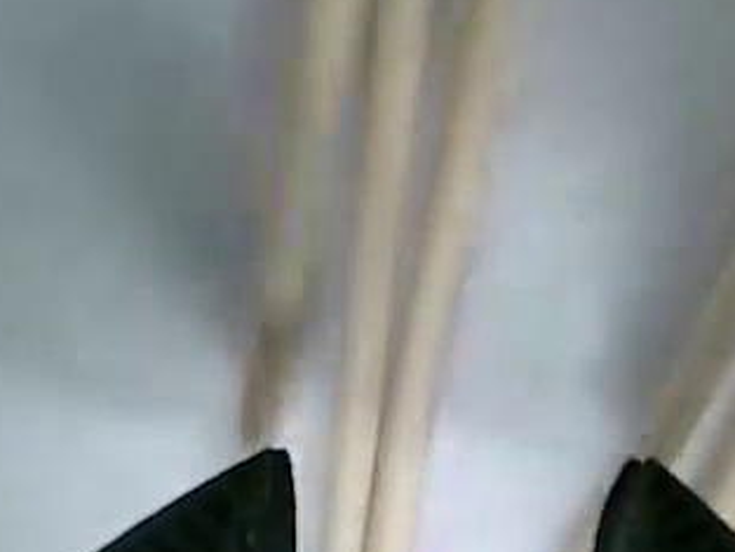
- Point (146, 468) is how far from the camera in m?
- Around 0.139 meters.
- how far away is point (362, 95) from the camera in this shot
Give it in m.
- Point (362, 95) sits about 0.119 meters away.
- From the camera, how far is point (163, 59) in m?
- Maybe 0.117 meters.
